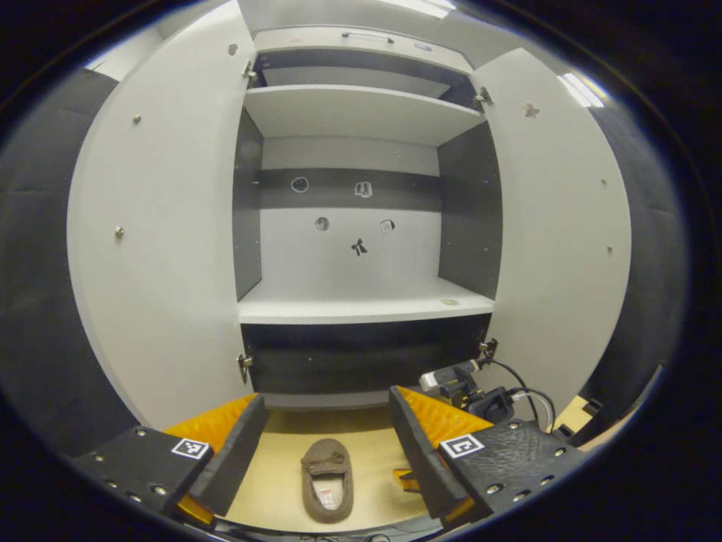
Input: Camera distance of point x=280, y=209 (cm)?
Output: Somewhere near 52.2 centimetres.
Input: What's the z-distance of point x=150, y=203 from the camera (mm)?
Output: Roughly 121 millimetres from the viewpoint.
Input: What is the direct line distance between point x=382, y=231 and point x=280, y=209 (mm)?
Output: About 256 millimetres apart.
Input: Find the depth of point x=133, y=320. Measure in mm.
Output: 102 millimetres from the camera.
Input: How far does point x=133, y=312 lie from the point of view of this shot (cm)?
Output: 10.3 centimetres.
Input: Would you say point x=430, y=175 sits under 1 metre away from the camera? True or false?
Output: True.
